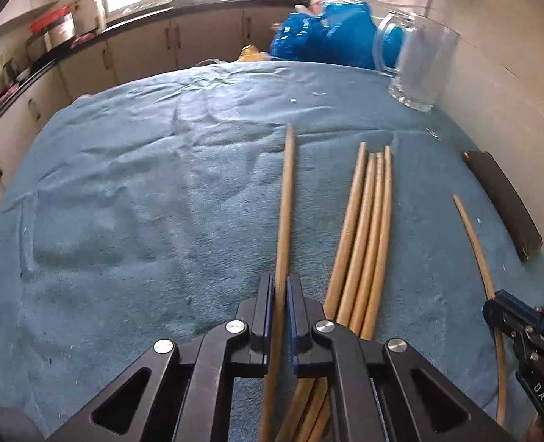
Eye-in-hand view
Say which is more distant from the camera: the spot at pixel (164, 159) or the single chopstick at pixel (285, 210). the spot at pixel (164, 159)
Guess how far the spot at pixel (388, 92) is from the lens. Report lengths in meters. ~0.29 m
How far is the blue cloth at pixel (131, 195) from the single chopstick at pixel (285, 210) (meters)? ~0.12 m
